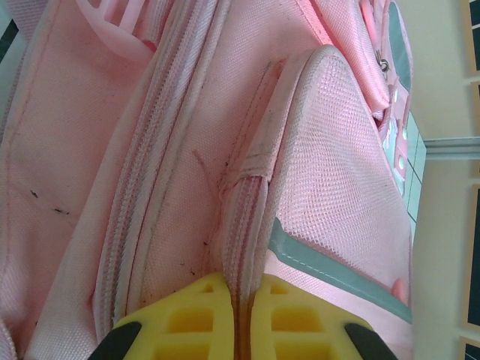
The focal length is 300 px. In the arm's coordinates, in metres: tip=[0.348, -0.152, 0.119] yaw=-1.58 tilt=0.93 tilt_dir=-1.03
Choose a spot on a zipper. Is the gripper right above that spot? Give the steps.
Zipper: at (178, 52)
Where the gripper would land: (209, 278)
Error right in the image: about -0.010 m
Error up in the image: about 0.077 m
Image right, in the arm's axes = (cos(yaw), sin(yaw)) = (cos(-1.58), sin(-1.58)) = (-0.009, -1.000)
Image up, in the arm's axes = (-sin(yaw), cos(yaw)) = (1.000, -0.009)
Move = error right * image right + error up * image up = -0.010 * (-0.009, -1.000) + 0.077 * (1.000, -0.009) = (0.077, 0.009) m
New position = tip + move = (0.348, -0.152) + (0.077, 0.009) = (0.425, -0.143) m
Distance to move = sqrt(0.077^2 + 0.009^2) = 0.078 m
Lined up (within 0.02 m)? 0.078 >= 0.02, so no
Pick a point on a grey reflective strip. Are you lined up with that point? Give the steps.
Grey reflective strip: at (290, 251)
Where the gripper would land: (209, 278)
Error right in the image: about 0.018 m
Error up in the image: about 0.010 m
Image right, in the arm's axes = (cos(yaw), sin(yaw)) = (cos(-1.58), sin(-1.58)) = (-0.009, -1.000)
Image up, in the arm's axes = (-sin(yaw), cos(yaw)) = (1.000, -0.009)
Move = error right * image right + error up * image up = 0.018 * (-0.009, -1.000) + 0.010 * (1.000, -0.009) = (0.010, -0.018) m
New position = tip + move = (0.348, -0.152) + (0.010, -0.018) = (0.358, -0.170) m
Distance to move = sqrt(0.010^2 + (-0.018)^2) = 0.021 m
Lined up (within 0.02 m)? 0.021 >= 0.02, so no
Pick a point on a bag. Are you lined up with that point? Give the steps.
Bag: at (227, 154)
Where the gripper would land: (209, 278)
Error right in the image: about 0.009 m
Error up in the image: about 0.044 m
Image right, in the arm's axes = (cos(yaw), sin(yaw)) = (cos(-1.58), sin(-1.58)) = (-0.009, -1.000)
Image up, in the arm's axes = (-sin(yaw), cos(yaw)) = (1.000, -0.009)
Move = error right * image right + error up * image up = 0.009 * (-0.009, -1.000) + 0.044 * (1.000, -0.009) = (0.044, -0.009) m
New position = tip + move = (0.348, -0.152) + (0.044, -0.009) = (0.392, -0.161) m
Distance to move = sqrt(0.044^2 + (-0.009)^2) = 0.045 m
Lined up (within 0.02 m)? 0.045 >= 0.02, so no
